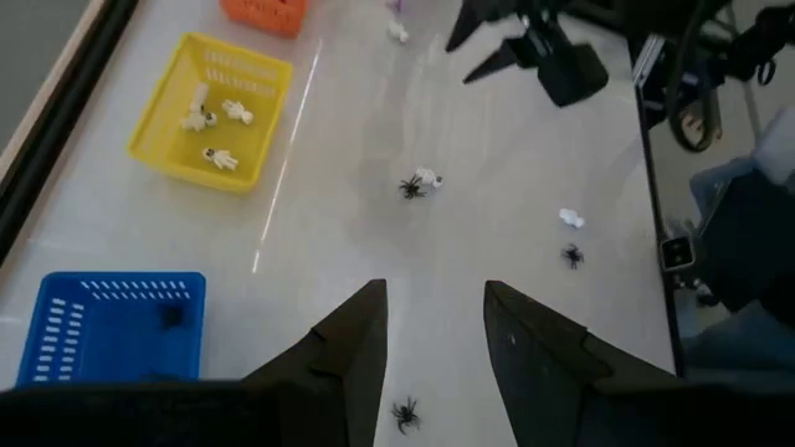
What's the approach distance from the fingertips to the blue basket @ x=118, y=328? No need to be exact. -> around 200 millimetres
Side offset from my fingertips to the yellow basket @ x=218, y=113? No need to be exact. -> left by 214 millimetres
In which direction and by how much should the end effector translate sideways to align with the spider @ x=168, y=316? No need to be exact. -> left by 222 millimetres
fingertips to the spider @ x=168, y=316, forward component along the approach axis only? No need to be exact. -> around 215 millimetres
How far do I need to slide sideways to line up with the blue basket @ x=118, y=328? No need to be exact. -> left by 258 millimetres
What's the approach-axis offset to the yellow basket @ x=218, y=113 from the fingertips? No need to be exact. -> around 360 millimetres
